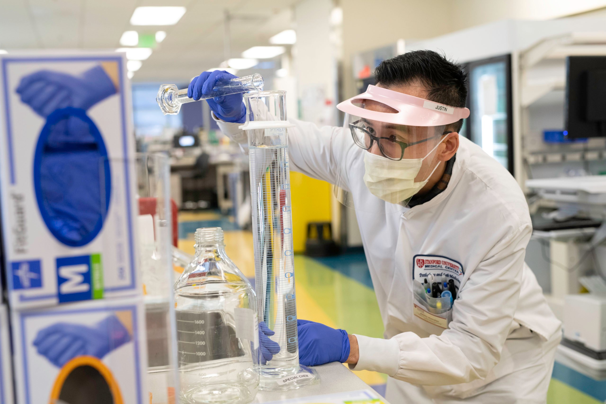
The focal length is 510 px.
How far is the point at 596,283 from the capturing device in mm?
2891

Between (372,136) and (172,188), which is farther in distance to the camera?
(172,188)

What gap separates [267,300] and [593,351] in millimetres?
2434

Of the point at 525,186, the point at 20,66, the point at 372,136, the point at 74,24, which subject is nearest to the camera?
the point at 20,66

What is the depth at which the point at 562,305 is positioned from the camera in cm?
302

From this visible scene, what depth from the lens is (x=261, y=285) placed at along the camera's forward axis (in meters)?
0.73

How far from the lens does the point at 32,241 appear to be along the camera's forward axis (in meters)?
0.44

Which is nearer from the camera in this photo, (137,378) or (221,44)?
(137,378)

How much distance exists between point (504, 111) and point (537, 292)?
123 inches

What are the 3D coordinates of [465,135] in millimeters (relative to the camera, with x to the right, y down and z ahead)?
(1518, -624, 4719)

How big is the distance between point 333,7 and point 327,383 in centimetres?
548

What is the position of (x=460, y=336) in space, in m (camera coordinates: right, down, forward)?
(0.31, 0.27, 1.00)

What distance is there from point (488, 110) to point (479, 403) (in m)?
3.50

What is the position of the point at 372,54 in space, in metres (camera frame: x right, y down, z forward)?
(0.73, -1.55, 5.31)

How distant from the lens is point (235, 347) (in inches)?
29.0

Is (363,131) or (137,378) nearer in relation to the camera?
(137,378)

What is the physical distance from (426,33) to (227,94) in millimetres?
5721

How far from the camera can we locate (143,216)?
1.68ft

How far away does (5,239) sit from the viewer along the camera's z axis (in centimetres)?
44

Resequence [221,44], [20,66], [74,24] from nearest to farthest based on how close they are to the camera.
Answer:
[20,66], [74,24], [221,44]

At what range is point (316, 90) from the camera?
5.89 m

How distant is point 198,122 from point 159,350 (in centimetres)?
1589

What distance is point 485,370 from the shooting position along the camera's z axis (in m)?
1.02
